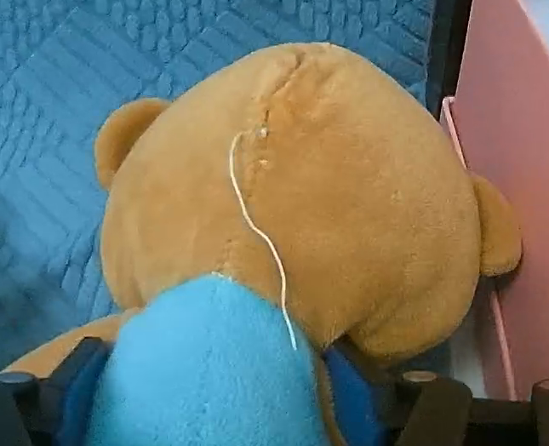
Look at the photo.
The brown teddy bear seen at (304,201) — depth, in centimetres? 13.0 centimetres
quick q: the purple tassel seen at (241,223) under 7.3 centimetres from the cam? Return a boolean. not visible
